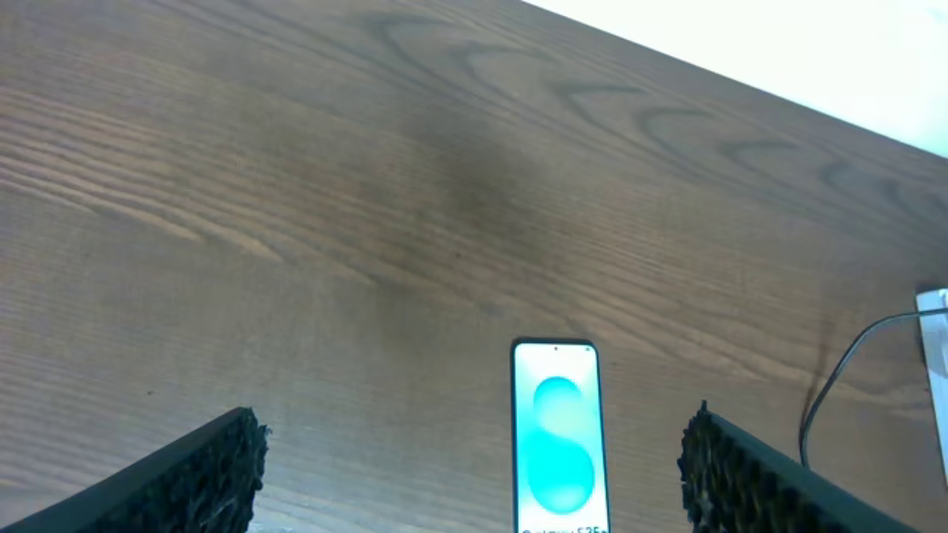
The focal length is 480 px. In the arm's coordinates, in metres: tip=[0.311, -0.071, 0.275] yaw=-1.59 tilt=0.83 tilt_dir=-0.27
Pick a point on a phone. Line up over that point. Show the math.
Phone: at (560, 495)
Going straight down, the gripper lands at: (373, 436)
Offset right in the picture ≈ 0.144 m
Offset up in the picture ≈ -0.041 m
Picture right, in the arm's axes = (cos(yaw), sin(yaw)) = (cos(-1.59), sin(-1.59)) = (-0.019, -1.000)
Picture up, in the arm's axes = (-sin(yaw), cos(yaw)) = (1.000, -0.019)
Move = offset right × picture right + offset up × picture up = 0.144 × (-0.019, -1.000) + (-0.041) × (1.000, -0.019) = (-0.044, -0.143) m
New position = tip + move = (0.311, -0.071) + (-0.044, -0.143) = (0.267, -0.214) m
Distance to move = √((-0.044)² + (-0.143)²) = 0.150 m
Lined up to begin with (within 0.02 m)? 0.150 ≥ 0.02, so no
